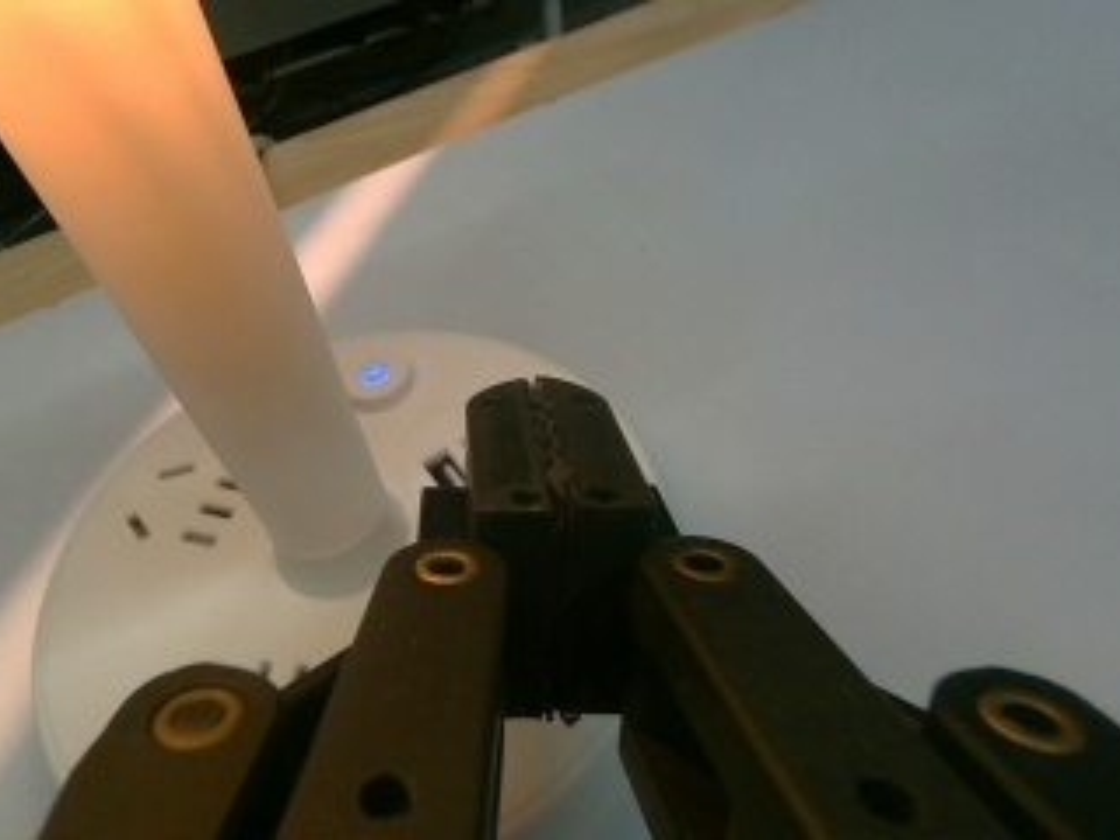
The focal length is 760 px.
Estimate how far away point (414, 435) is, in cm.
15.3
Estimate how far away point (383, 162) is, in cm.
33.4
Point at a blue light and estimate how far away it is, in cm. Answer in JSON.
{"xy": [372, 372], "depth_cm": 16.6}
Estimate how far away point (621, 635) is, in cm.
8.0
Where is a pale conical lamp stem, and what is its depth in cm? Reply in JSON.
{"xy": [89, 75], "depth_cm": 6.7}
